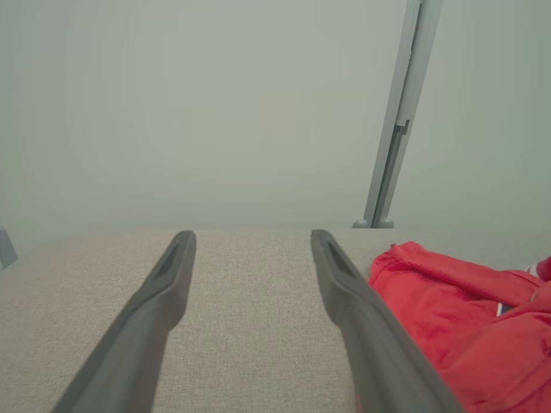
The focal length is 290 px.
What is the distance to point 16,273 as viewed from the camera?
0.358 m

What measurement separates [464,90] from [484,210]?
355 mm

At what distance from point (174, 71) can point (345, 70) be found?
36.9 centimetres

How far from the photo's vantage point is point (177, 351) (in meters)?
0.248

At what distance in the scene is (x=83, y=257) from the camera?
1.261 ft

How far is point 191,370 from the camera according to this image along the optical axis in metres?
0.234

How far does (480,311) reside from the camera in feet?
0.938

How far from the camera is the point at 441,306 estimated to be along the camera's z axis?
29.9cm

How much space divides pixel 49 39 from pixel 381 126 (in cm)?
73.8

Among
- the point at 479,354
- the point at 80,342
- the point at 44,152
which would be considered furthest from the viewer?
the point at 44,152

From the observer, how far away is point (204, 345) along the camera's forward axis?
25.6cm

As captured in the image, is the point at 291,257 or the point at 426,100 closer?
the point at 291,257

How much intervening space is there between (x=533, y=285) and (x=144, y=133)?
0.708 m

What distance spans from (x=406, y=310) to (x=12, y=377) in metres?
0.365

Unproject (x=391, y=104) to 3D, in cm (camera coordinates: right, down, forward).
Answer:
(27.1, -23.9, 70.1)

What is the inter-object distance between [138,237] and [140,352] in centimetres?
43.2

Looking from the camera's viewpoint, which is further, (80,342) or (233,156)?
(233,156)

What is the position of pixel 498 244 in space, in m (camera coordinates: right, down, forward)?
(0.354, 0.061, 0.469)

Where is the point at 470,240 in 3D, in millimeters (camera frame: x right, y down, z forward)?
(317, 55, 482)

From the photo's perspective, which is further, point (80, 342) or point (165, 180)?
point (165, 180)

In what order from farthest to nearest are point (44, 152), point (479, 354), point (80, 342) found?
1. point (44, 152)
2. point (80, 342)
3. point (479, 354)

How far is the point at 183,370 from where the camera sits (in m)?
0.233

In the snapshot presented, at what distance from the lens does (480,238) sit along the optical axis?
0.489 metres
